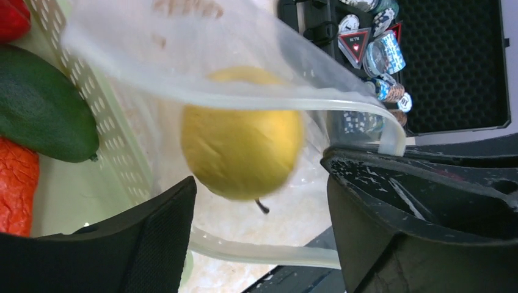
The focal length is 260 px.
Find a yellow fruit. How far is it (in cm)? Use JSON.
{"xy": [242, 144], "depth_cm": 13.2}
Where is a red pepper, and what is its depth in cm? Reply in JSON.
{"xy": [18, 27], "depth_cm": 17.9}
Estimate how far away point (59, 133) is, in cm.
18.3
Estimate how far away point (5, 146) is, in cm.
17.8
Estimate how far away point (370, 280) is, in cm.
9.0
